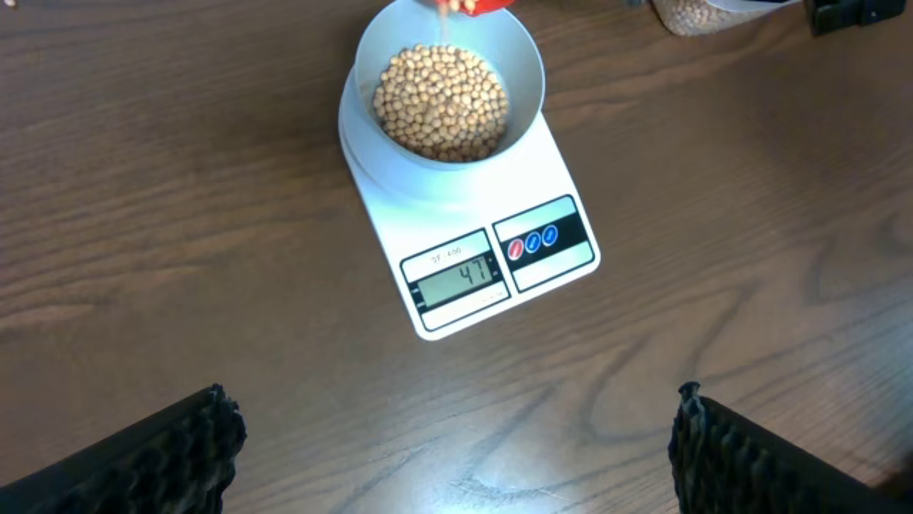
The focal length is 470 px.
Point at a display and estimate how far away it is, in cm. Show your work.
Position in the image: (467, 276)
Edge pixels: (423, 294), (489, 267)
Apparent size = sqrt((489 - 423)^2 + (294 - 267)^2) = 71 px
Physical size: about 5.2 cm
Depth = focal length * physical size / apparent size = 470 * 5.2 / 71 = 34.4 cm
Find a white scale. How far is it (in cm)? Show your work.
Position in the image: (482, 229)
Edge pixels: (370, 216), (554, 142)
Apparent size = sqrt((554 - 370)^2 + (216 - 142)^2) = 198 px
Physical size: about 15.1 cm
Depth = focal length * physical size / apparent size = 470 * 15.1 / 198 = 35.8 cm
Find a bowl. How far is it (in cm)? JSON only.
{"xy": [492, 34], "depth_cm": 31.6}
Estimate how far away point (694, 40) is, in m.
0.419
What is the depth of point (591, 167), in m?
0.384
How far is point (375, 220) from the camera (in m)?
0.328
